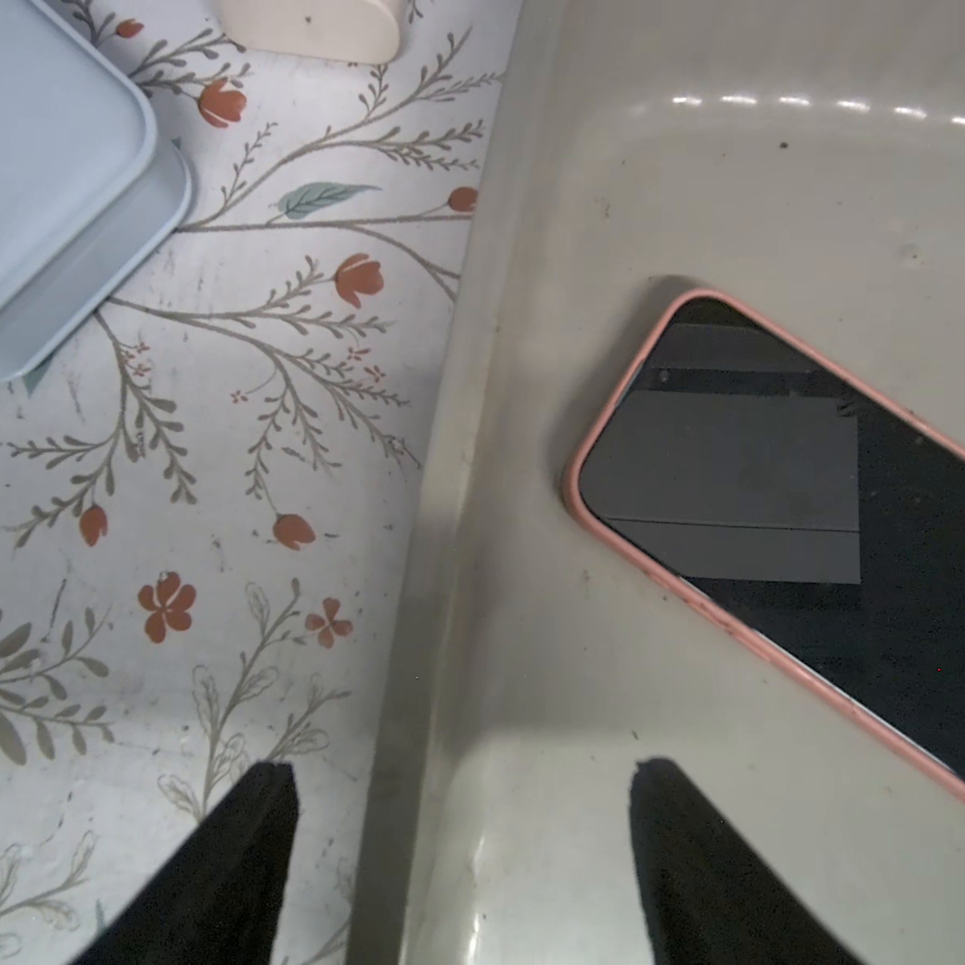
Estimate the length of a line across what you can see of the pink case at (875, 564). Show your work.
Actual span: about 6.5 cm
Edges: (806, 668), (952, 450)
Apparent span = sqrt((952 - 806)^2 + (668 - 450)^2) = 262 px
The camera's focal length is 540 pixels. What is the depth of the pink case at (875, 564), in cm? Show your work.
Depth = focal length * actual span / apparent span = 540 * 6.5 / 262 = 13.4 cm
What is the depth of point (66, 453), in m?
0.158
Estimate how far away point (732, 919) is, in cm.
6.3
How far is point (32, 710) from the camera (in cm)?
14.7
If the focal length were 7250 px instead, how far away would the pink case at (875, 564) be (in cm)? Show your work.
Depth = focal length * actual span / apparent span = 7250 * 6.5 / 262 = 179.9 cm
